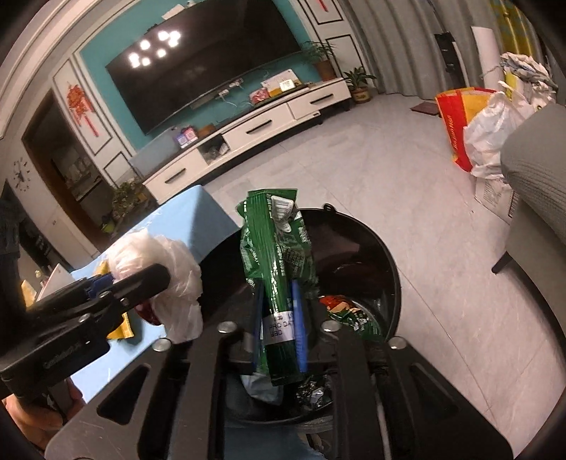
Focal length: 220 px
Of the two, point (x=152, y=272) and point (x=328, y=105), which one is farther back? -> point (x=328, y=105)
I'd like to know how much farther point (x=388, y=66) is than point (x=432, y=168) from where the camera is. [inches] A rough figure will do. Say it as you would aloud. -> thirty inches
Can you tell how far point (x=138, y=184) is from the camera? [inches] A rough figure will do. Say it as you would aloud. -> seventy inches
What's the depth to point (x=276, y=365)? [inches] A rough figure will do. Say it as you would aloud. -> four inches
